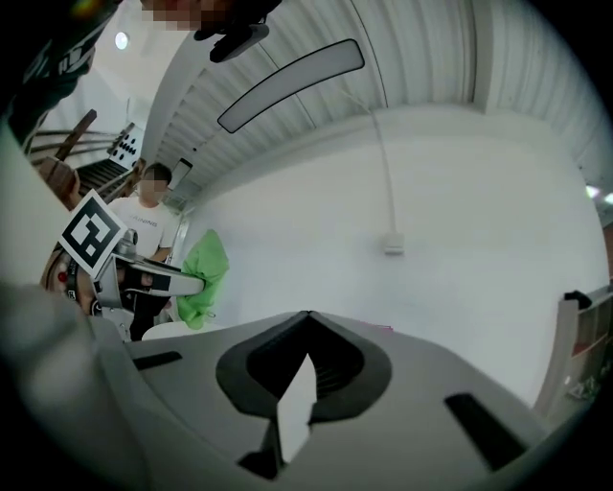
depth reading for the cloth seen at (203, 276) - 0.18 m
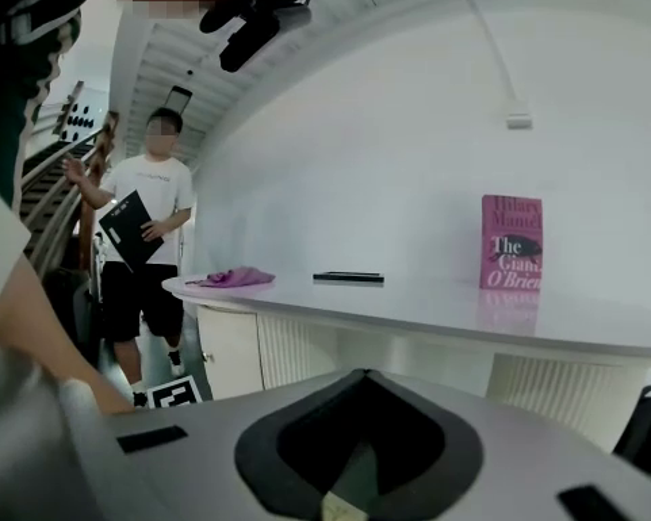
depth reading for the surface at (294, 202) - 1.13 m
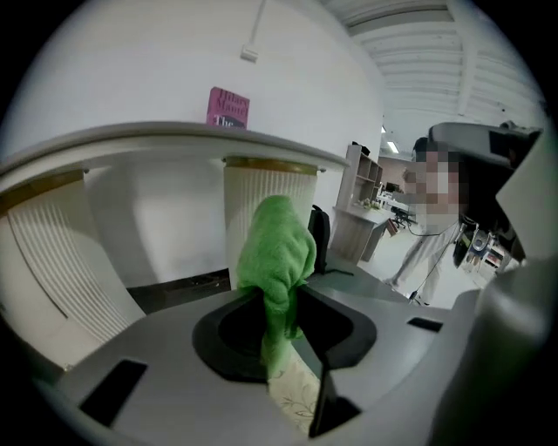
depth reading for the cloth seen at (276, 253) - 0.09 m
